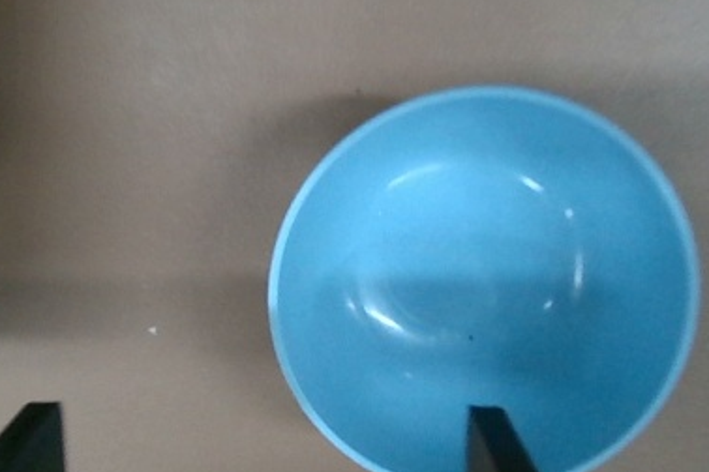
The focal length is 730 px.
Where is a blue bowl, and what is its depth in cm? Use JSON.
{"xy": [484, 250], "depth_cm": 26.8}
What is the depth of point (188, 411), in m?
0.286
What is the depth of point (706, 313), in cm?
27.9
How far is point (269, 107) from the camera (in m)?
0.271
